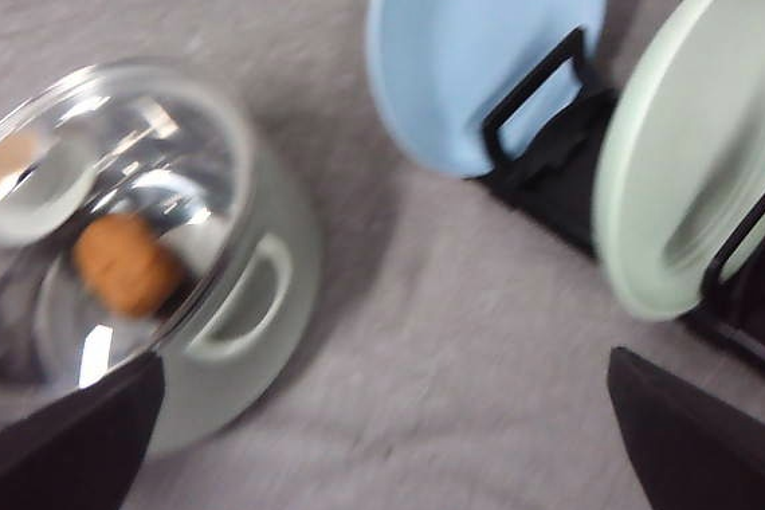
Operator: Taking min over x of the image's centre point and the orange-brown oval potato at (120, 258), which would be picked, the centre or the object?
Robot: The object
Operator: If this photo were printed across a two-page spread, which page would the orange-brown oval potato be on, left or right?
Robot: Left
